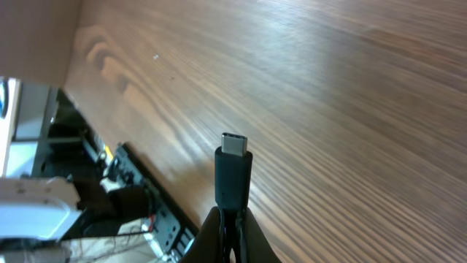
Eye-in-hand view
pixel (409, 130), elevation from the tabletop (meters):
0.000
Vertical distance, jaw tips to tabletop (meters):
0.208
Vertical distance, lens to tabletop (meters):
0.284
